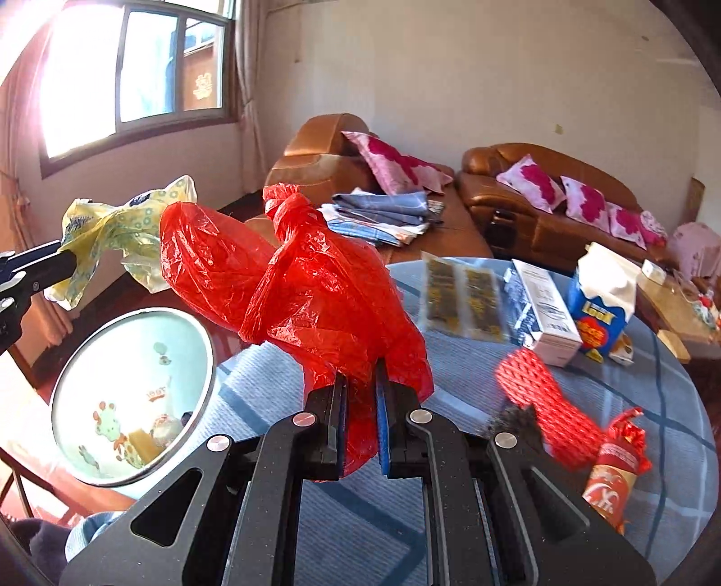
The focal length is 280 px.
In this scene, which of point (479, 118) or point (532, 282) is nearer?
point (532, 282)

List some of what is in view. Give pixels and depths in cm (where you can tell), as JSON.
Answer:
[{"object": "blue checked cloth", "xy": [631, 388]}, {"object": "red foam net sleeve", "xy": [541, 401]}, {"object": "white box", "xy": [545, 311], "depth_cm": 22.5}, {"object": "blue-and-white carton", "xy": [600, 307]}, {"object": "knotted red thin-film plastic bag", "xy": [316, 289]}]

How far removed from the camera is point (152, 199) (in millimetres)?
113

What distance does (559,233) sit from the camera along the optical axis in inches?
56.33

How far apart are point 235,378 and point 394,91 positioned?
262.0 cm

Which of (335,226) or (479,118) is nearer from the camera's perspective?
(335,226)

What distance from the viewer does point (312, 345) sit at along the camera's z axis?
9.9 centimetres

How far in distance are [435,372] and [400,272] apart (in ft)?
0.47

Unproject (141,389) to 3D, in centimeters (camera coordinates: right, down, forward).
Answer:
(-30.3, 13.1, 28.6)

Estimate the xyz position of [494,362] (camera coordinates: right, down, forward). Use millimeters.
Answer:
(123, 60, 224)

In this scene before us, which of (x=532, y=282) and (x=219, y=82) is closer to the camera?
(x=532, y=282)

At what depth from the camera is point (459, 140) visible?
2.11m

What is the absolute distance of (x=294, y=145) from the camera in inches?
50.79

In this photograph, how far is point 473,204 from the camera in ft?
5.10

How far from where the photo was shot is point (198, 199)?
1.82 m

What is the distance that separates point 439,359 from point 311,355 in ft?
0.51

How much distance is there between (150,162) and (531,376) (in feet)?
6.57

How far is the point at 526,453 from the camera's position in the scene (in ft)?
0.18
